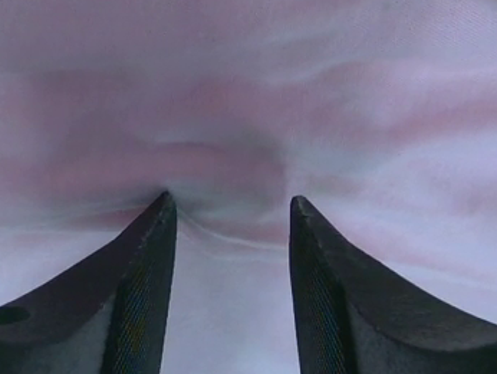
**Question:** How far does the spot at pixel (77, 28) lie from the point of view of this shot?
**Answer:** 11.8 cm.

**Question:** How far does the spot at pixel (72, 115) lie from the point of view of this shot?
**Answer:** 13.1 cm.

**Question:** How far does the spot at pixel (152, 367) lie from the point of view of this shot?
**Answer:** 11.1 cm.

